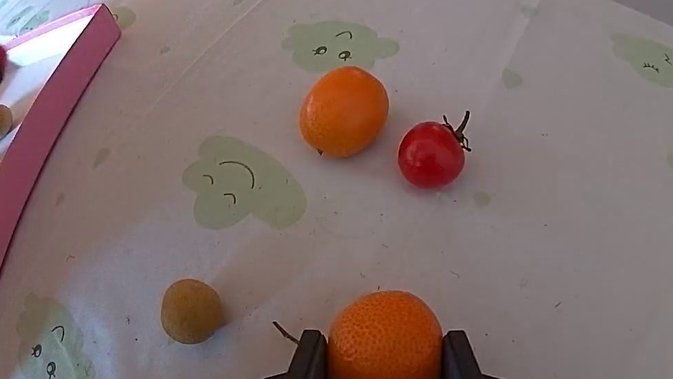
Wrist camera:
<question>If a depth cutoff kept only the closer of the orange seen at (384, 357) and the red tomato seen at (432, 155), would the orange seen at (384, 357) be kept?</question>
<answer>yes</answer>
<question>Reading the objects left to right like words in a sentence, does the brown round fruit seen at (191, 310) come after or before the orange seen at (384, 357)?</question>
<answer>before</answer>
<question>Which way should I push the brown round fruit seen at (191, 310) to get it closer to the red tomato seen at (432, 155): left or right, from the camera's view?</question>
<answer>right</answer>
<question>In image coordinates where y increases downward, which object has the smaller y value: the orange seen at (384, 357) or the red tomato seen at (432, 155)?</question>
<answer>the red tomato</answer>
